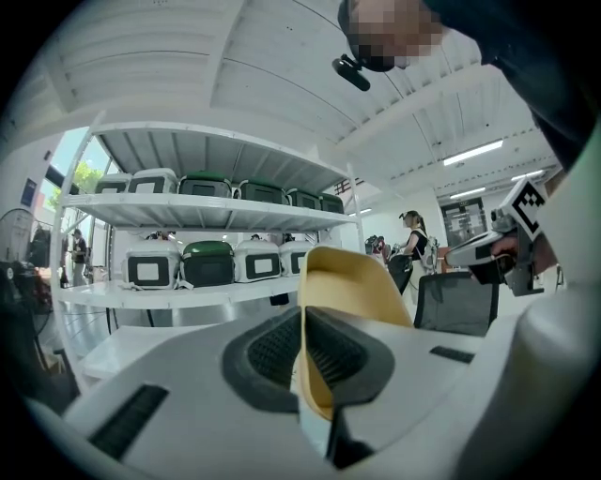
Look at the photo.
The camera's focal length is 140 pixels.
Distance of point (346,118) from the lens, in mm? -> 1488 mm
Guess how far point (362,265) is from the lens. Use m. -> 0.178 m
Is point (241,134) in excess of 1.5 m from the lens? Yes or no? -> No
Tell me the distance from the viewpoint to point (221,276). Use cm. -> 69.8 cm
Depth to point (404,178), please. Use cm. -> 285.5 cm
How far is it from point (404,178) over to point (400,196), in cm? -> 81.8 cm
